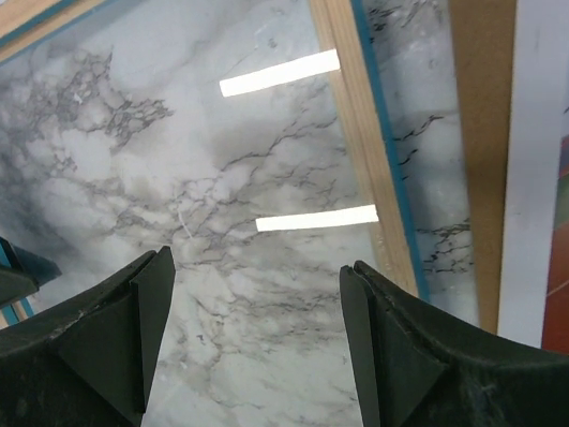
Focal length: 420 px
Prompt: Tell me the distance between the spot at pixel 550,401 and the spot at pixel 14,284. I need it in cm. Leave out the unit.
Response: 36

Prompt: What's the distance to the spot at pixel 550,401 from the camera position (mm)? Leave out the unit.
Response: 48

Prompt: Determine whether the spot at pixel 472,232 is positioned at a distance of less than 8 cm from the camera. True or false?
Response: False

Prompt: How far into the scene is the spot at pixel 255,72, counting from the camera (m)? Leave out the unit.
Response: 0.21

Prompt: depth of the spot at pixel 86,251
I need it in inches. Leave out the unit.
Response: 14

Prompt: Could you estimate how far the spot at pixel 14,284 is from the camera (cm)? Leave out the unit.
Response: 31

